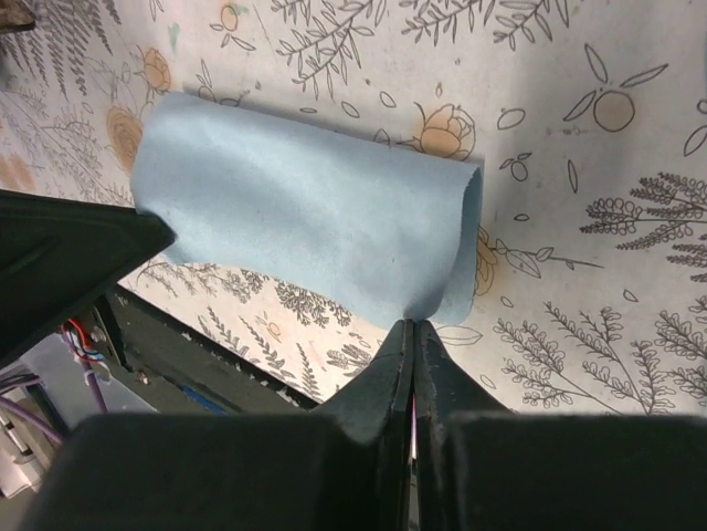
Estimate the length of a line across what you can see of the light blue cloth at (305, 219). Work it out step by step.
Actual size ≈ 5.7 cm
Opposite edges: (291, 281), (327, 131)
Size in the image = √((327 - 291)² + (281 - 131)²) = 154 px
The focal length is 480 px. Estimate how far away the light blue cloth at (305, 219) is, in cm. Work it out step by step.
Depth = focal length × actual size / size in the image = 480 × 5.7 / 154 = 17.8 cm
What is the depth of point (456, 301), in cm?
15.9
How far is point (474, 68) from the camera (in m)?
0.12
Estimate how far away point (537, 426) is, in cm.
3.3
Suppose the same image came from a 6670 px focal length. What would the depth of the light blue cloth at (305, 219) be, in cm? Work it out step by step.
Depth = focal length × actual size / size in the image = 6670 × 5.7 / 154 = 246.9 cm
